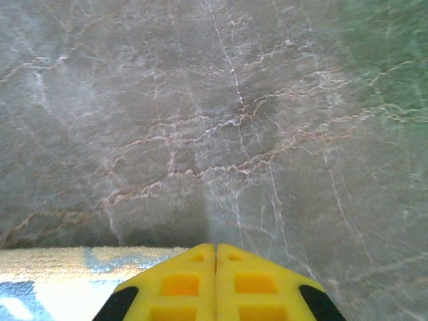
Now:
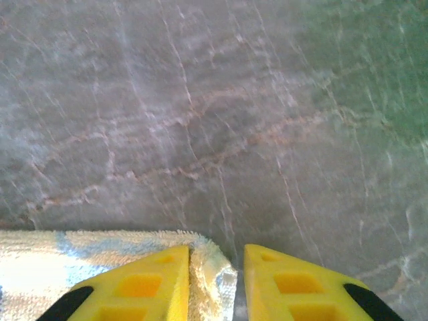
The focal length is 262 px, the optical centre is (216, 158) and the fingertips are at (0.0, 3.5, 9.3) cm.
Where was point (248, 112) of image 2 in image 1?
[296, 112]
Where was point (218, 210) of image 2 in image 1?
[268, 202]
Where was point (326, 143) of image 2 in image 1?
[372, 139]
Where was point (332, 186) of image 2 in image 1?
[377, 179]
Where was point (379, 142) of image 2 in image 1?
[426, 136]
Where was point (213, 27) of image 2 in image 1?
[262, 32]
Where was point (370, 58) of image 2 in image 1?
[420, 53]
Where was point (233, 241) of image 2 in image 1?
[283, 229]
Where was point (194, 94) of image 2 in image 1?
[245, 97]
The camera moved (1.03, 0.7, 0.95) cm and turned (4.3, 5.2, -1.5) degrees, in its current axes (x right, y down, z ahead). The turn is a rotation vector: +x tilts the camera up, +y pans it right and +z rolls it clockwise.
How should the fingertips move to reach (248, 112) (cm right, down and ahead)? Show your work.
Same point in image 1: (296, 112)
Lens distortion: small
Corrected for the turn = (296, 112) rotated by (-4.3, -5.2, 1.5) degrees = (271, 135)
Parallax in x = 271 - 248 = 23 px
Pixels from centre = 271 - 216 = 55 px
Depth = (focal length * move right - pixels from centre * move ahead) / parallax = (262 * 1.03 - 55 * 0.95) / 23 = (269.86 - 52.25) / 23 = 217.61 / 23 = 9.5 cm
Right of the camera = (x - centre x) * depth / focal length = (248 - 216) * 9.5 / 262 = 1.2 cm
Down from the camera = (y - centre y) * depth / focal length = (112 - 158) * 9.5 / 262 = -1.7 cm
Offset = (right, down, depth) - fingertips = (1.2, -1.7, 9.5) - (0.0, 3.5, 9.3) = (1.2, -5.2, 0.2) cm
Is that point where the fingertips would close? no
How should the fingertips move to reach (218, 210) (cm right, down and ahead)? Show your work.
Same point in image 1: (268, 202)
Lens distortion: small
Corrected for the turn = (268, 202) rotated by (-4.3, -5.2, 1.5) degrees = (243, 223)
Parallax in x = 243 - 218 = 25 px
Pixels from centre = 243 - 216 = 27 px
Depth = (focal length * move right - pixels from centre * move ahead) / parallax = (262 * 1.03 - 27 * 0.95) / 25 = (269.86 - 25.65) / 25 = 244.21 / 25 = 9.8 cm
Right of the camera = (x - centre x) * depth / focal length = (218 - 216) * 9.8 / 262 = 0.1 cm
Down from the camera = (y - centre y) * depth / focal length = (210 - 158) * 9.8 / 262 = 1.9 cm
Offset = (right, down, depth) - fingertips = (0.1, 1.9, 9.8) - (0.0, 3.5, 9.3) = (0.1, -1.6, 0.5) cm
Is that point where the fingertips would close? maybe
